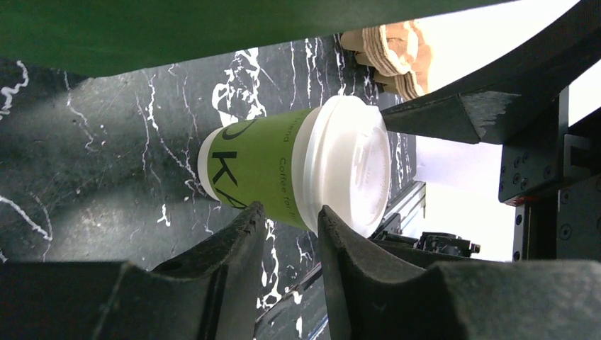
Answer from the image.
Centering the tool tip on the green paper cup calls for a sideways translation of 6 mm to the right.
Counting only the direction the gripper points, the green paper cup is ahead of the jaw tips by 20 mm.
